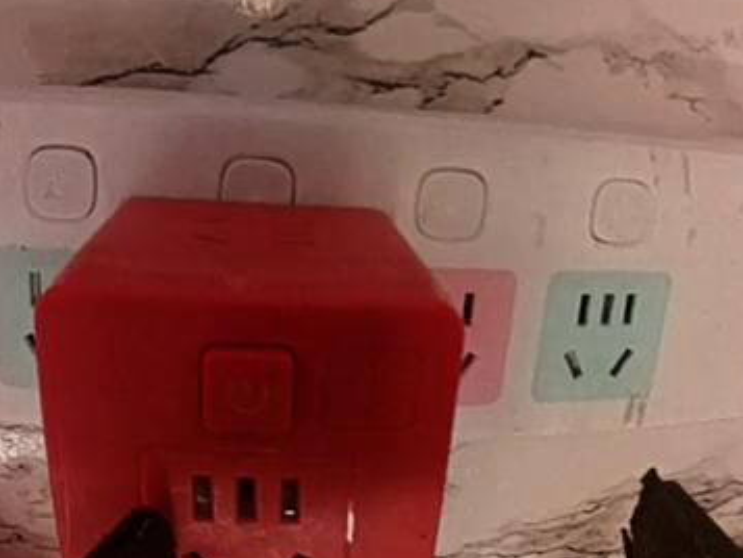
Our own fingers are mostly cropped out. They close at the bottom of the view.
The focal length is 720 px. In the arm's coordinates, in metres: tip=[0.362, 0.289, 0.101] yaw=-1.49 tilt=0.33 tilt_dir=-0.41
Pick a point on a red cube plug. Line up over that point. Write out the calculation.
Red cube plug: pixel (252, 402)
Spot straight below the gripper: (381, 522)
Offset right in the picture ≈ -0.017 m
Offset up in the picture ≈ 0.022 m
Picture right, in the arm's axes = (cos(yaw), sin(yaw)) = (cos(-1.49), sin(-1.49)) = (0.081, -0.997)
Picture up, in the arm's axes = (-sin(yaw), cos(yaw)) = (0.997, 0.081)
Move = offset right · picture right + offset up · picture up = -0.017 · (0.081, -0.997) + 0.022 · (0.997, 0.081) = (0.021, 0.019) m
Goal = tip + move = (0.362, 0.289) + (0.021, 0.019) = (0.383, 0.308) m
Distance to move = √(0.021² + 0.019²) = 0.028 m
Already lined up (within 0.02 m)? 0.028 ≥ 0.02, so no
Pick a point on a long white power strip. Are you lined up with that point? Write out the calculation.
Long white power strip: pixel (648, 250)
Spot straight below the gripper: (381, 522)
Offset right in the picture ≈ 0.075 m
Offset up in the picture ≈ 0.022 m
Picture right, in the arm's axes = (cos(yaw), sin(yaw)) = (cos(-1.49), sin(-1.49)) = (0.081, -0.997)
Picture up, in the arm's axes = (-sin(yaw), cos(yaw)) = (0.997, 0.081)
Move = offset right · picture right + offset up · picture up = 0.075 · (0.081, -0.997) + 0.022 · (0.997, 0.081) = (0.028, -0.073) m
Goal = tip + move = (0.362, 0.289) + (0.028, -0.073) = (0.390, 0.216) m
Distance to move = √(0.028² + (-0.073)²) = 0.078 m
Lined up (within 0.02 m)? 0.078 ≥ 0.02, so no
